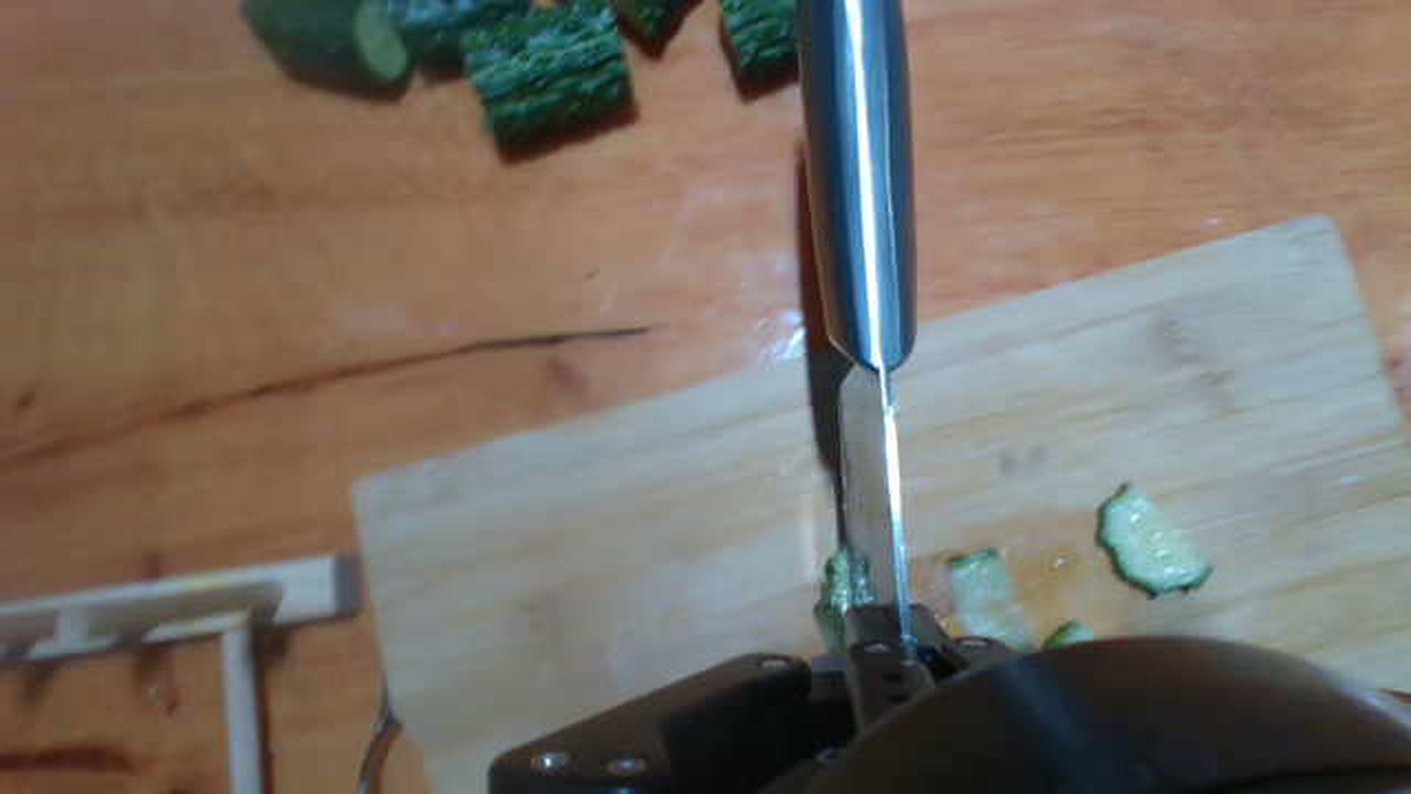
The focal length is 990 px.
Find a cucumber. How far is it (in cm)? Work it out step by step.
Location: (1158, 561)
Opposite edges: (1103, 507), (1185, 589)
Size in pixels = √((1185 − 1103)² + (589 − 507)²) = 116 px
True size ≈ 3.7 cm
Distance from the camera = focal length × true size / size in pixels = 990 × 3.7 / 116 = 31.6 cm
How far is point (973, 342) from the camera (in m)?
0.349
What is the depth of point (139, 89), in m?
0.401
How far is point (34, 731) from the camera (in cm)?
36.6
